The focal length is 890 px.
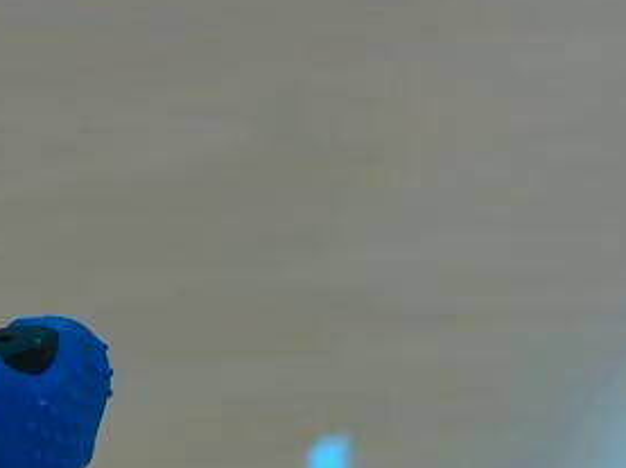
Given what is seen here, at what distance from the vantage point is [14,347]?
97 mm

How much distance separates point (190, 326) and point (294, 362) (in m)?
0.036

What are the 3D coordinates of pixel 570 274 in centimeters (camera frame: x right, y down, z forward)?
(8.3, 1.3, 28.1)

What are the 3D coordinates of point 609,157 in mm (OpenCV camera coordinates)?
(107, -28, 317)

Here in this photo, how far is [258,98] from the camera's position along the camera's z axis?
353 mm

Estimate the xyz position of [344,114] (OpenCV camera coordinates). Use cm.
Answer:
(1.3, -4.5, 34.3)

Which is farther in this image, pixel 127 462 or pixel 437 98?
pixel 437 98

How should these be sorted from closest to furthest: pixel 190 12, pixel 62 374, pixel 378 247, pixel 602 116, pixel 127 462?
pixel 62 374 < pixel 127 462 < pixel 378 247 < pixel 602 116 < pixel 190 12

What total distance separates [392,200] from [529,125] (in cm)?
6.4

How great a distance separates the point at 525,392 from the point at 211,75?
186 millimetres

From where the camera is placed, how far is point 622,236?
11.42 inches

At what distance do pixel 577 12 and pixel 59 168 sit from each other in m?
0.221

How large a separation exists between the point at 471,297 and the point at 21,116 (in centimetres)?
19.0

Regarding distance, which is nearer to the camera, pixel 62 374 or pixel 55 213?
pixel 62 374

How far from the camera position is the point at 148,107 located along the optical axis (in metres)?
0.353

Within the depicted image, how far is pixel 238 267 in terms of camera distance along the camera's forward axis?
293mm

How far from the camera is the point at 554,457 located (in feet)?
0.774

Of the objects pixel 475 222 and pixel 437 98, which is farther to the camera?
pixel 437 98

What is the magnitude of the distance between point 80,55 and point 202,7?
0.057 m

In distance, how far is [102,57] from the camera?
1.237 ft

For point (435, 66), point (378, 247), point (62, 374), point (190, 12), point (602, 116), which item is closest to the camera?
point (62, 374)

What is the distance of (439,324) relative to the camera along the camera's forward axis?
0.889ft

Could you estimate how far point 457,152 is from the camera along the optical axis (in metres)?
0.324
